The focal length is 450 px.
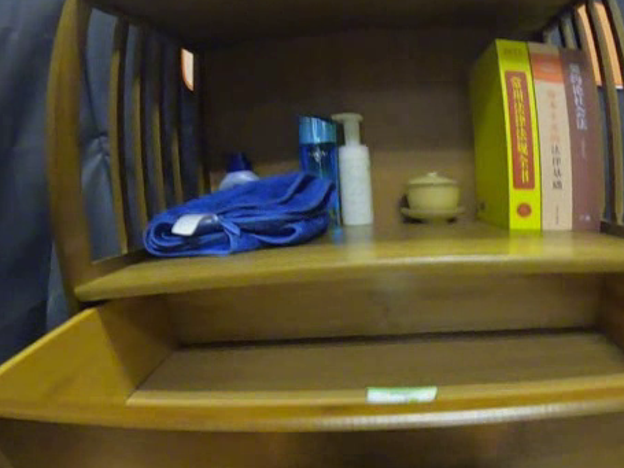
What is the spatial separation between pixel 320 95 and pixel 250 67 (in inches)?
5.55

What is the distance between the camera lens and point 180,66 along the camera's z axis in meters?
0.626

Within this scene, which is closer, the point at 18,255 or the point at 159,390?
the point at 159,390

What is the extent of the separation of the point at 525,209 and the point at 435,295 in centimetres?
16.9

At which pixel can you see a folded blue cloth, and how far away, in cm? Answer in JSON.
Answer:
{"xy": [239, 216], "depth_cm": 46.5}

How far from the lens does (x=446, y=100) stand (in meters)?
0.676

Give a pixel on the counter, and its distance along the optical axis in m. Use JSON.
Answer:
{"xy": [392, 258], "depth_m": 0.340}

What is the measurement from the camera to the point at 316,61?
0.712 metres

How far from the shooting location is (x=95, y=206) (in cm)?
104.4

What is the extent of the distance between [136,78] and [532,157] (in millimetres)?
498

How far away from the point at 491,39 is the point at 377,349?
2.016ft

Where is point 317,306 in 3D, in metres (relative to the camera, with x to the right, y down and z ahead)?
(0.006, 0.091, 0.490)

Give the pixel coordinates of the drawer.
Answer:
(392,443)

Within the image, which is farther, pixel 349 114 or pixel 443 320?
pixel 349 114

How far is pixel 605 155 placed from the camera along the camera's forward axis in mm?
472

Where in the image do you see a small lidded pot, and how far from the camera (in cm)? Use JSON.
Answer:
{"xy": [432, 195], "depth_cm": 59.8}

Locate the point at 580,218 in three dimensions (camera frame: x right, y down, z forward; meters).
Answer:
(0.320, -0.040, 0.481)

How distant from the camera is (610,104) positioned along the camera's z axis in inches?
16.99

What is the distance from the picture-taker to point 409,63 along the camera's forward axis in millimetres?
685

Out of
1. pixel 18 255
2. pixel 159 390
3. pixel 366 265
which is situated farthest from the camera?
pixel 18 255

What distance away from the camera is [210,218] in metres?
0.470
